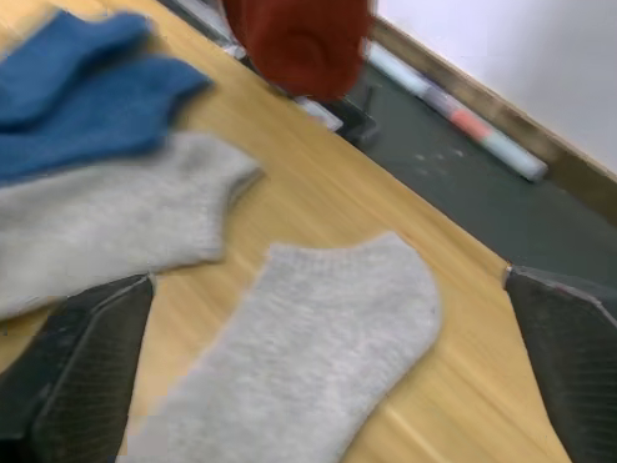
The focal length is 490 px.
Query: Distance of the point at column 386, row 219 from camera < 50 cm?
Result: yep
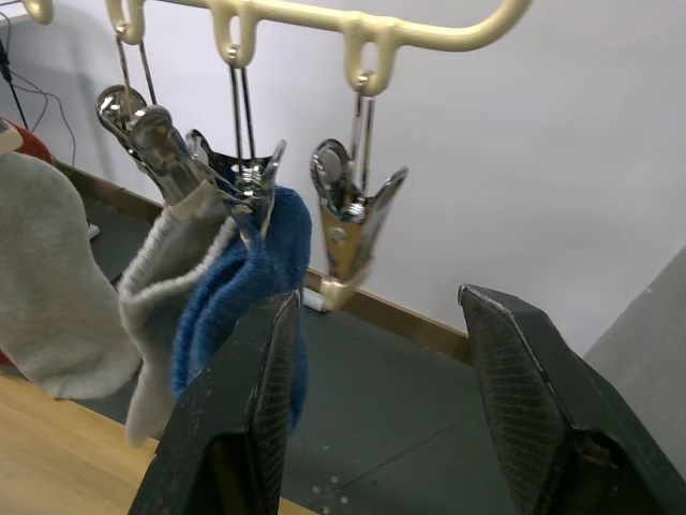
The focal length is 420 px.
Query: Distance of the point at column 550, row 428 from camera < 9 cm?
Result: yep
